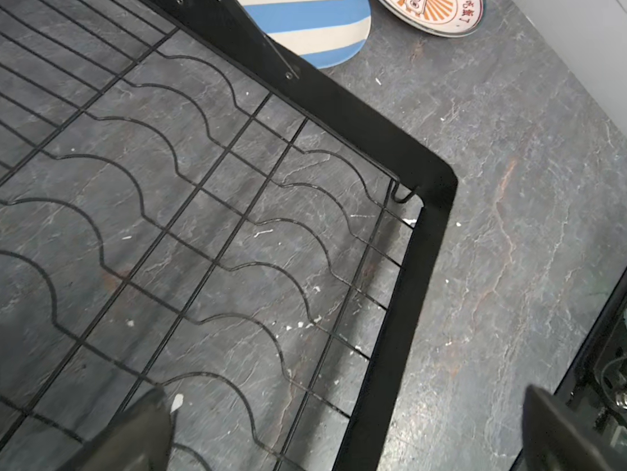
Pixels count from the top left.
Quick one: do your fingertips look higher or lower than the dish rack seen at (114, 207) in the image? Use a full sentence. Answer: In the image, the fingertips appear lower than the dish rack seen at (114, 207).
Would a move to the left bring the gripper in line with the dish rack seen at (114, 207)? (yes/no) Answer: Yes.
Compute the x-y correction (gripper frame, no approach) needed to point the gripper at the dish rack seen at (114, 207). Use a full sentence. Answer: The in-plane displacement from the gripper axis to the dish rack seen at (114, 207) amounts to 15.6 cm to the left and 3.7 cm down.
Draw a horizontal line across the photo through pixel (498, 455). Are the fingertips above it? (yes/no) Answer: Yes.
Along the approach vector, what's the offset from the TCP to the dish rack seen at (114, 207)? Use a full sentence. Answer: To be level with the dish rack seen at (114, 207), the gripper must still advance 15.5 cm.
